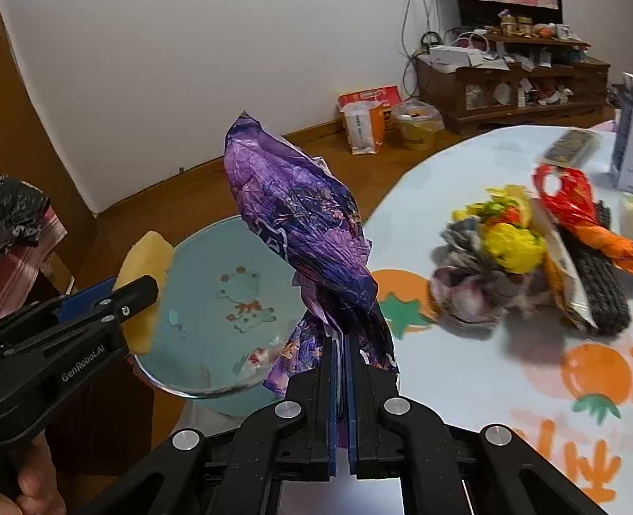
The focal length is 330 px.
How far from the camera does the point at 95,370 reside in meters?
0.109

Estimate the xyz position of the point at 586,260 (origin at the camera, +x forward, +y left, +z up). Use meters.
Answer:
(0.172, -0.188, -0.001)

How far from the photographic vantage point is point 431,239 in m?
0.253

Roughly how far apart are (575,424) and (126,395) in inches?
39.02

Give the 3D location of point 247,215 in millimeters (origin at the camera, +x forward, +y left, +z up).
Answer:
(136, 29, 18)

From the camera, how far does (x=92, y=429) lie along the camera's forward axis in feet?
1.891

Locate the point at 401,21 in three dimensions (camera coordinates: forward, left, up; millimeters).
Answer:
(1547, -485, 1418)

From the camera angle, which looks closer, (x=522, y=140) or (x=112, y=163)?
(x=522, y=140)

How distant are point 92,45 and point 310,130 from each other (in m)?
1.530

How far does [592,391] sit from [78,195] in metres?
2.513

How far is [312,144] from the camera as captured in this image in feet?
6.292

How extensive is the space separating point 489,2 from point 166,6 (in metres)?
1.890

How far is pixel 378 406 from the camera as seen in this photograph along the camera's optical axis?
7.9cm

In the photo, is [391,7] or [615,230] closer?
[615,230]

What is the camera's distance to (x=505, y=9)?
1.344m

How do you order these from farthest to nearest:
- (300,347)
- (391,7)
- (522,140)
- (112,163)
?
(112,163) > (391,7) > (522,140) > (300,347)

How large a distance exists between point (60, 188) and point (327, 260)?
7.383 feet

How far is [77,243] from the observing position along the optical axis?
1679 millimetres

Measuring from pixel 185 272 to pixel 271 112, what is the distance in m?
1.749

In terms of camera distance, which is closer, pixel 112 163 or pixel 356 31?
pixel 356 31

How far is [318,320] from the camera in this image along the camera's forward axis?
131mm

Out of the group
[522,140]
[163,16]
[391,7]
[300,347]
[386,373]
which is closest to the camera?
[386,373]

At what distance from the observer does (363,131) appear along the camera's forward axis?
159.8cm
